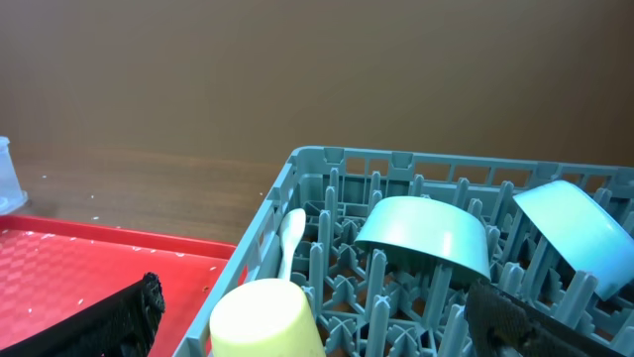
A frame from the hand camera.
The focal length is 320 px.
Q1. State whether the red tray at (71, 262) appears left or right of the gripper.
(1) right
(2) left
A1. 2

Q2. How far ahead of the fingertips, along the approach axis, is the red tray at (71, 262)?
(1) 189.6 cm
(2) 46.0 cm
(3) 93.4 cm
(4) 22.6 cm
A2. 4

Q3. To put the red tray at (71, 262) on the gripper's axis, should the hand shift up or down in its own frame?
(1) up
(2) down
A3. 2

